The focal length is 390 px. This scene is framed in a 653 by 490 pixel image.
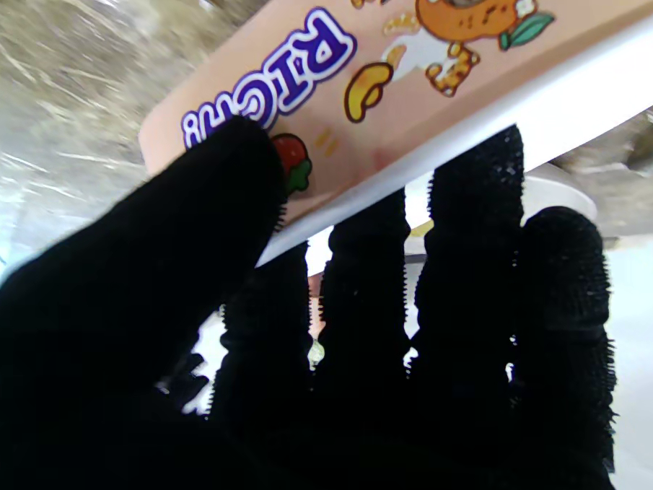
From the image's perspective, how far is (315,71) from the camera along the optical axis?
0.319ft

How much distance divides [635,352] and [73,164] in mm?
756

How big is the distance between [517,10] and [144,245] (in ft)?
0.264

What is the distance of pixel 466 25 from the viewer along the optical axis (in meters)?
0.079

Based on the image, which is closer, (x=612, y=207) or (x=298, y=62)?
(x=298, y=62)

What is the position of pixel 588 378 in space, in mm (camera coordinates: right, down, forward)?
(60, 31, 88)

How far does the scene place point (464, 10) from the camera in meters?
0.079

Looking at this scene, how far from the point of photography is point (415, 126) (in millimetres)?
85

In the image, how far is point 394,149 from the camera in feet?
0.289

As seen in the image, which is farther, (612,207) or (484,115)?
(612,207)

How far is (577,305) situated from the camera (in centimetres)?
8.6

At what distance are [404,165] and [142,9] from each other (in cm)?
19.0

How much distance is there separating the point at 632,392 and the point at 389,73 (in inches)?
26.44

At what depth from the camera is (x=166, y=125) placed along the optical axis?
13.2cm

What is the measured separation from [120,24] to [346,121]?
0.621ft

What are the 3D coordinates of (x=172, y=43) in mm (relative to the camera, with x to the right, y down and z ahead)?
(-87, -114, 226)

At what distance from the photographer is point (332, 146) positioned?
96 millimetres

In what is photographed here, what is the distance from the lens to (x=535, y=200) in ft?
1.142

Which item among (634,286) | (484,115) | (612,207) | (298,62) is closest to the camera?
(484,115)

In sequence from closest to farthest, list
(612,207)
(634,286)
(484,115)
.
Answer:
(484,115)
(612,207)
(634,286)

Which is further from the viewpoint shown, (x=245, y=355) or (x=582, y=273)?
(x=245, y=355)

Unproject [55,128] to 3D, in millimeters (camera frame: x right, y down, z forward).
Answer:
(-219, -94, 326)

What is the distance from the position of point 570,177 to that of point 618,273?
1.247ft
